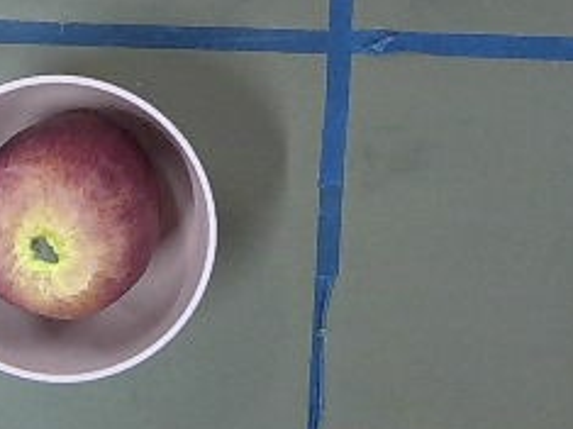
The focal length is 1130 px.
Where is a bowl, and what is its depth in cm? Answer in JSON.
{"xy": [28, 344], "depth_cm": 45.0}
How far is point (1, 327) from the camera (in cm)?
45.1
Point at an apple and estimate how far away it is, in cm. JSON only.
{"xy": [64, 203], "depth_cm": 41.9}
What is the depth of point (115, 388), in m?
0.491
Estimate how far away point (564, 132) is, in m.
0.474
